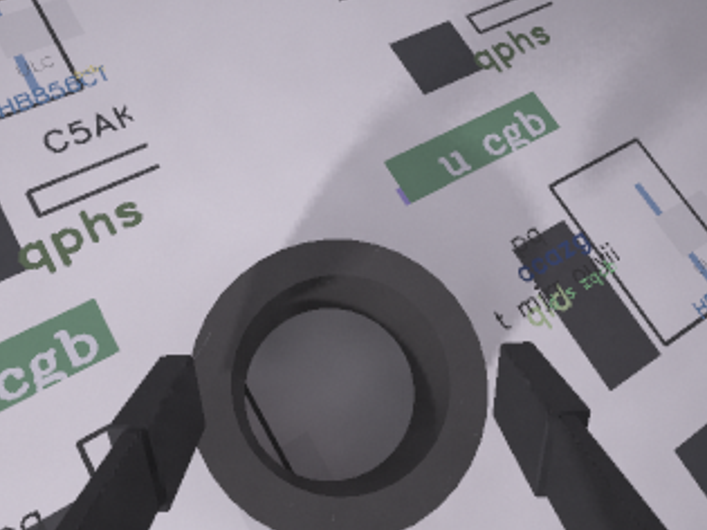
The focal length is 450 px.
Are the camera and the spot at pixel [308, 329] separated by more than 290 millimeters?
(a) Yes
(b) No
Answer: (b) No
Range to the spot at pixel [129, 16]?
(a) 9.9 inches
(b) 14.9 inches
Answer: (a) 9.9 inches
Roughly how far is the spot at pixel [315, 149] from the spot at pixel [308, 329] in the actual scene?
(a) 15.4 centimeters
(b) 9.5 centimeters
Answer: (b) 9.5 centimeters
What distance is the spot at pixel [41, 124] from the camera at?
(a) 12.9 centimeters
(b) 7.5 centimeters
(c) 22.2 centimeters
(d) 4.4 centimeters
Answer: (c) 22.2 centimeters
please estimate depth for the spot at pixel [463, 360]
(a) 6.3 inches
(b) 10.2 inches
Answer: (a) 6.3 inches
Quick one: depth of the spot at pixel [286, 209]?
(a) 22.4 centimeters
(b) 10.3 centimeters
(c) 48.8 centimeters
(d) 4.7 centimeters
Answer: (a) 22.4 centimeters
